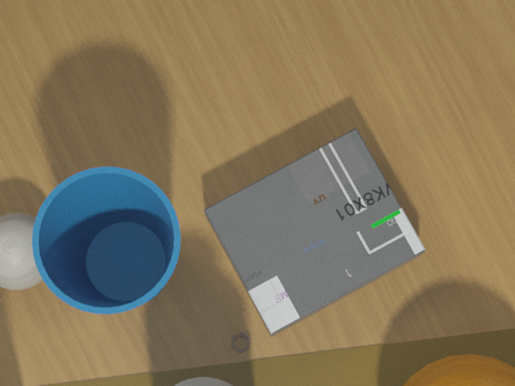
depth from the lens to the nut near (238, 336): 71.8 centimetres
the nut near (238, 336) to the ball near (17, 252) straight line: 12.2 centimetres
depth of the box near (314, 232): 70.4 centimetres
